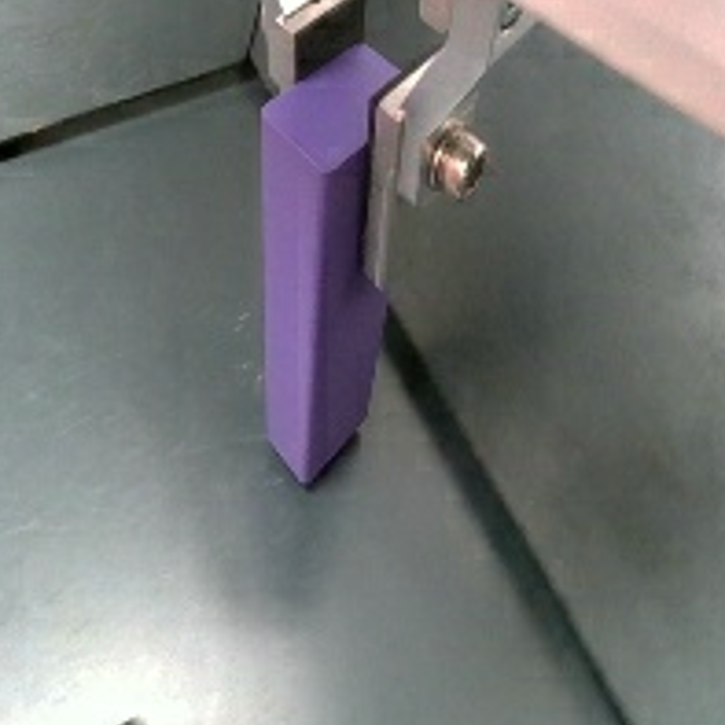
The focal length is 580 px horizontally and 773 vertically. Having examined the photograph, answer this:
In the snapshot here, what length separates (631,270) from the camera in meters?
0.18

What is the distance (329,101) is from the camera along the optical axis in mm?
134

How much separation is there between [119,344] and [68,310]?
0.03 m

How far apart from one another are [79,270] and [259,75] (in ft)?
0.42

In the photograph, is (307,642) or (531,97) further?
(531,97)

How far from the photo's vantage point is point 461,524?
0.20m

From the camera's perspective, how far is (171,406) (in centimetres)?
20.7

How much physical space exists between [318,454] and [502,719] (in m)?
0.08

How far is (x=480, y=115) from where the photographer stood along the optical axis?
216 mm

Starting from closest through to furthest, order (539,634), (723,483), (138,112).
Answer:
(723,483)
(539,634)
(138,112)

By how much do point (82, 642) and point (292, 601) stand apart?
64 millimetres

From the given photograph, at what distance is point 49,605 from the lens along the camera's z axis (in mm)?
171

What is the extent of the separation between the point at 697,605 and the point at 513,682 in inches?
2.12

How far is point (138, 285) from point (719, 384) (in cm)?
20.2

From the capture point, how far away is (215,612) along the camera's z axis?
0.18 meters

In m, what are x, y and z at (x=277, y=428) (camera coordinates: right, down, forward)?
(-0.029, 0.017, 0.195)

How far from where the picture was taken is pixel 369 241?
5.57 inches

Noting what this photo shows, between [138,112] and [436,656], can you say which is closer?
[436,656]

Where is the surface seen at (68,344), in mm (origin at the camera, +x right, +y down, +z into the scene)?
(-112, -5, 212)

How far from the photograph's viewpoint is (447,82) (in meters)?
0.11

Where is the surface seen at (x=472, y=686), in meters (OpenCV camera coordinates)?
(0.033, 0.073, 0.180)

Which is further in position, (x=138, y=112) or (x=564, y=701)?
(x=138, y=112)

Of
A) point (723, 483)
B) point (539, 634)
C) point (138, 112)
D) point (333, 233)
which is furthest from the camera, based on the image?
point (138, 112)
